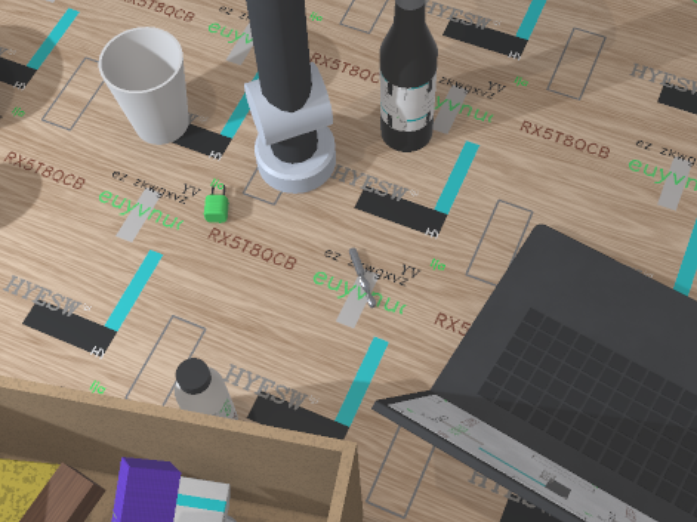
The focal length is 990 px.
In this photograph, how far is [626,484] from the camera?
928 mm

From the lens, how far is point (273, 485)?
0.869 metres

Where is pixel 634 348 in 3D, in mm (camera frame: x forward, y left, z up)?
(994, -287, -88)

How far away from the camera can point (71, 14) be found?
1.251 meters

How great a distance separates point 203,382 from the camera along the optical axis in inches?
34.21

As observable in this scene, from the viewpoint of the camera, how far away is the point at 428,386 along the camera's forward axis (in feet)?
3.264

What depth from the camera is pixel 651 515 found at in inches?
35.95

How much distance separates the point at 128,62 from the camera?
3.656 feet

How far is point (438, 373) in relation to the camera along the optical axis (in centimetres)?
100.1

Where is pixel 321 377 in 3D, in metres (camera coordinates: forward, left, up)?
(1.004, 0.027, -0.119)

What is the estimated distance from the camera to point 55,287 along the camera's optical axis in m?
1.065

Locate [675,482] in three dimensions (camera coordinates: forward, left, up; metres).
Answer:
(0.926, -0.308, -0.209)
